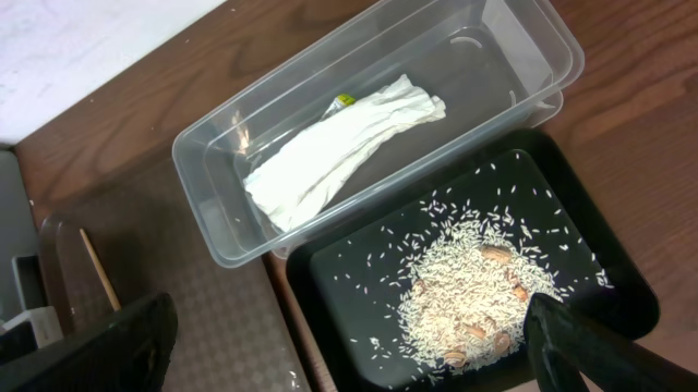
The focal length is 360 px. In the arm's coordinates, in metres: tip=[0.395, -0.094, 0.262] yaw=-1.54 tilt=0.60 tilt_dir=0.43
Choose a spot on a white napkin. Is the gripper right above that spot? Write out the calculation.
White napkin: at (291, 185)
Spot straight below the gripper: (416, 262)
Error right in the image ≈ -0.117 m
Error up in the image ≈ 0.074 m
Image right, in the arm's axes = (cos(yaw), sin(yaw)) = (cos(-1.54), sin(-1.54)) = (0.031, -1.000)
Image up, in the arm's axes = (-sin(yaw), cos(yaw)) = (1.000, 0.031)
Move = error right × image right + error up × image up = -0.117 × (0.031, -1.000) + 0.074 × (1.000, 0.031) = (0.070, 0.119) m
Target = tip + move = (0.395, -0.094) + (0.070, 0.119) = (0.465, 0.025) m
Length of the move = √(0.070² + 0.119²) = 0.138 m
Lined up (within 0.02 m)? 0.138 ≥ 0.02, so no
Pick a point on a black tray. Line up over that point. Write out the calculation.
Black tray: at (345, 311)
Spot straight below the gripper: (416, 262)
Error right in the image ≈ -0.073 m
Error up in the image ≈ -0.053 m
Image right, in the arm's axes = (cos(yaw), sin(yaw)) = (cos(-1.54), sin(-1.54)) = (0.031, -1.000)
Image up, in the arm's axes = (-sin(yaw), cos(yaw)) = (1.000, 0.031)
Move = error right × image right + error up × image up = -0.073 × (0.031, -1.000) + (-0.053) × (1.000, 0.031) = (-0.055, 0.071) m
Target = tip + move = (0.395, -0.094) + (-0.055, 0.071) = (0.340, -0.023) m
Length of the move = √((-0.055)² + 0.071²) = 0.090 m
Lined up before moving (within 0.02 m)? 0.090 ≥ 0.02, so no
